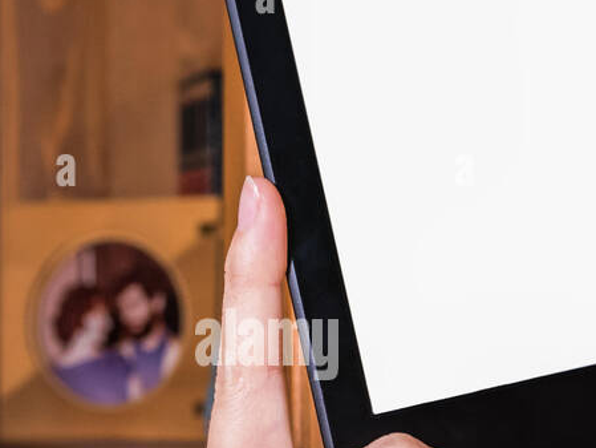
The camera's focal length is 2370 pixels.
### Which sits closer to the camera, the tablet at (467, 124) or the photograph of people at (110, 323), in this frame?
The tablet

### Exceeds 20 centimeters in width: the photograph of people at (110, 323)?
No

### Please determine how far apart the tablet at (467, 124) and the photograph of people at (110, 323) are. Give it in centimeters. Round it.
Approximately 61 centimeters

